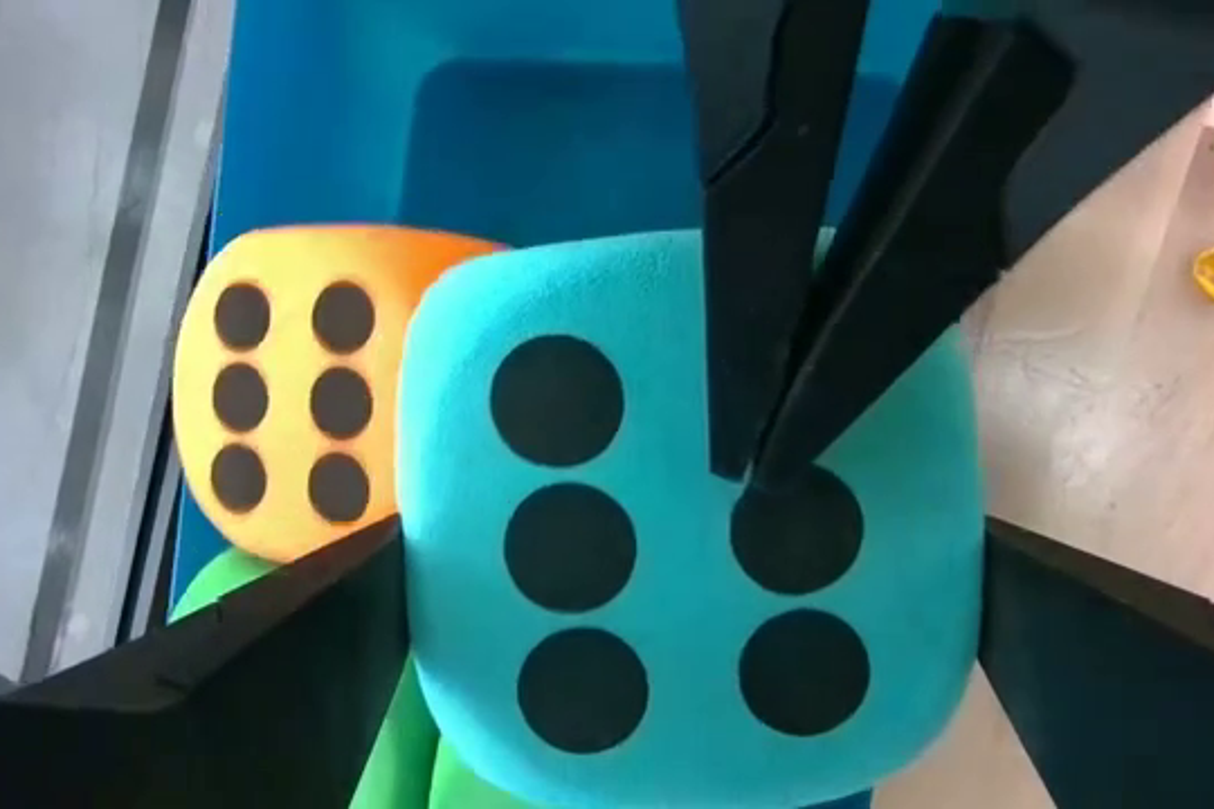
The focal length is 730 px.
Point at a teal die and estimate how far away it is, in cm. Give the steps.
Pixel: (695, 639)
Endpoints: (403, 519), (981, 519)
Size in pixels = 981 − 403 = 578 px
Real size ≈ 7.6 cm
Distance from the camera = focal length × real size / size in pixels = 730 × 7.6 / 578 = 9.6 cm
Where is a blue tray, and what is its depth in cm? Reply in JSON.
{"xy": [470, 115], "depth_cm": 24.2}
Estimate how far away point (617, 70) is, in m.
0.23
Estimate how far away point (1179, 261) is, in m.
0.19
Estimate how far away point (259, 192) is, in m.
0.21
